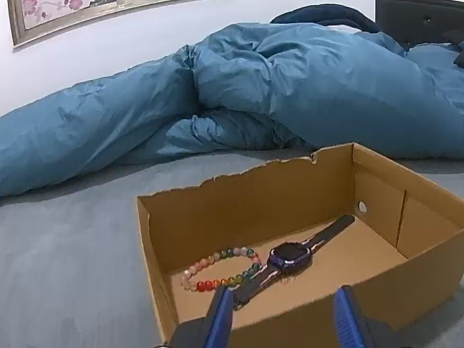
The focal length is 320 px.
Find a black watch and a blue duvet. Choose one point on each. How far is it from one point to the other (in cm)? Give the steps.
Black watch: pixel (289, 258), depth ≈ 36.5 cm
Blue duvet: pixel (257, 85), depth ≈ 56.4 cm
Difference across the image ≈ 29.7 cm
Depth difference = 56.4 − 36.5 = 19.9 cm
Total distance = √(difference across the image² + depth difference²) = √(29.7² + 19.9²) = 35.8 cm
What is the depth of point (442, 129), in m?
0.53
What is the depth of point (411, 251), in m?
0.37
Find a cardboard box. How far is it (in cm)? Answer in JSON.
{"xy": [181, 222], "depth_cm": 35.8}
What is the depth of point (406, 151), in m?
0.57
